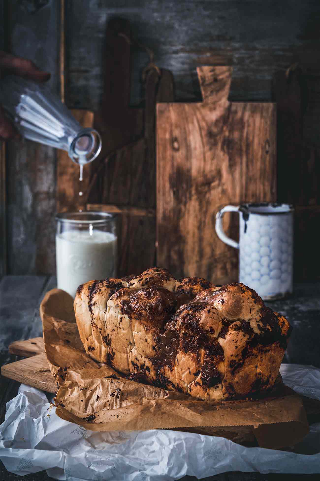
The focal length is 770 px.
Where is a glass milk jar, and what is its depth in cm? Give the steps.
Position in the image: (84, 248)
Edges: (72, 295), (94, 212)
Apparent size = √((94 - 72)² + (295 - 212)²) = 86 px
Actual size ≈ 11.6 cm
Depth = focal length · actual size / apparent size = 770 · 11.6 / 86 = 103.9 cm
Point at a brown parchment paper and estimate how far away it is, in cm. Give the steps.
Position in the image: (150, 402)
Edges: (48, 360), (299, 439)
Apparent size = √((299 - 48)² + (439 - 360)²) = 263 px
Actual size ≈ 25.3 cm
Depth = focal length · actual size / apparent size = 770 · 25.3 / 263 = 74.1 cm
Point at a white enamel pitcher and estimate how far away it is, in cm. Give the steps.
Position in the image: (263, 247)
Edges: (252, 203), (276, 298)
Apparent size = √((276 - 252)² + (298 - 203)²) = 98 px
Actual size ≈ 13.5 cm
Depth = focal length · actual size / apparent size = 770 · 13.5 / 98 = 106.1 cm
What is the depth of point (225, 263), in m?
1.179
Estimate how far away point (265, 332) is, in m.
0.733
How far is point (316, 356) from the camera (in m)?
0.894
